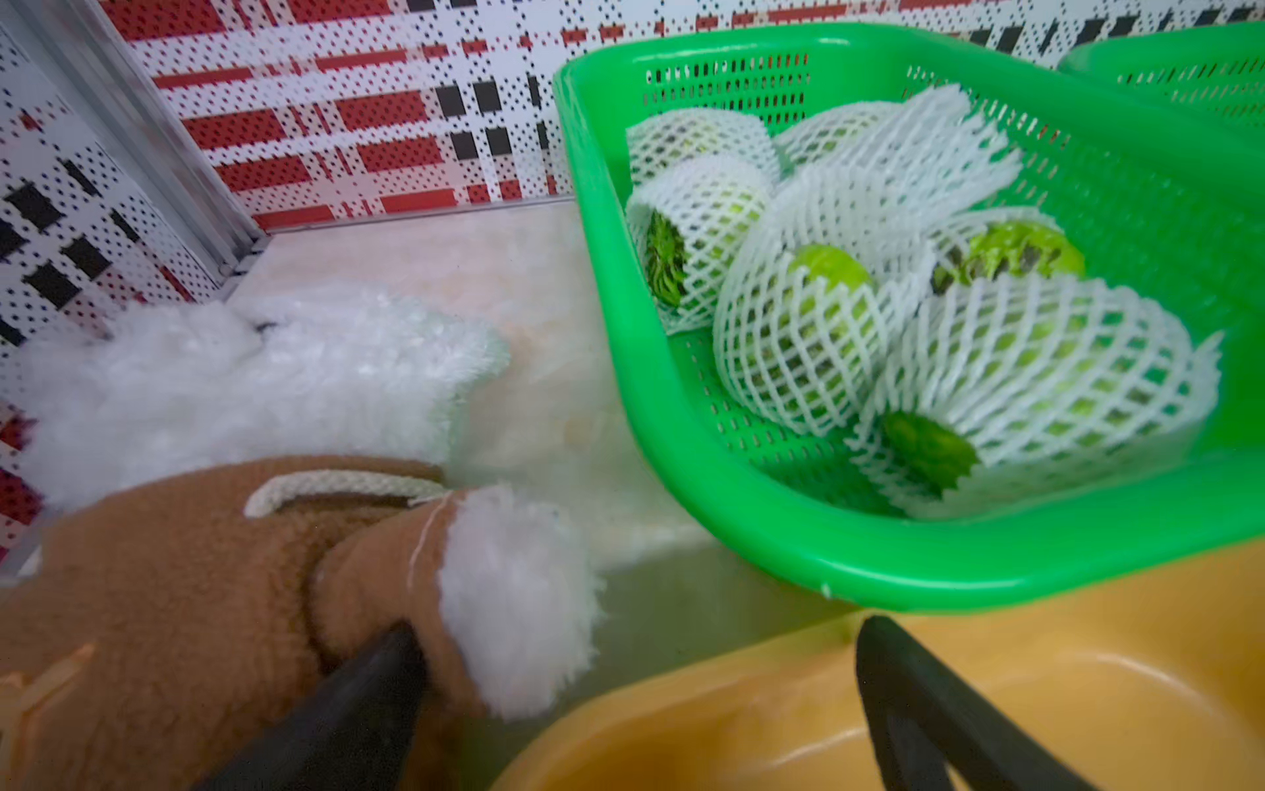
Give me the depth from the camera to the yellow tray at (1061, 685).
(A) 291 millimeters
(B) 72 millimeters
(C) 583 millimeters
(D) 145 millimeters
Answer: (D)
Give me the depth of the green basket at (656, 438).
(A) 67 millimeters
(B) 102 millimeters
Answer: (B)
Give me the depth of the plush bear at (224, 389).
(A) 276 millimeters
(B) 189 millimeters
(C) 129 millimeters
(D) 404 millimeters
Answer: (C)
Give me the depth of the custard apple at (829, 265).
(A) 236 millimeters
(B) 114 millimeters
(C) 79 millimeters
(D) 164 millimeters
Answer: (D)
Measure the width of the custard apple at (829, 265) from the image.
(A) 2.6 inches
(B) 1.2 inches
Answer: (A)
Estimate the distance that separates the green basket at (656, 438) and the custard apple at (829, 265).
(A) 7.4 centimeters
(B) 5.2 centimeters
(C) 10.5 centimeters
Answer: (C)
